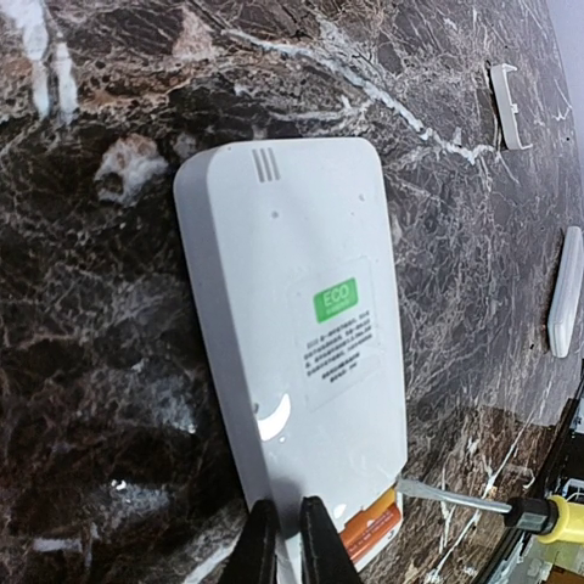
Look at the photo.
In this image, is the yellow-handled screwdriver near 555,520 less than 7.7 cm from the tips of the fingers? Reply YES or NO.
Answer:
NO
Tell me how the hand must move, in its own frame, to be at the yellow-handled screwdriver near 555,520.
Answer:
right: 9.8 cm, down: 3.4 cm, forward: 0.8 cm
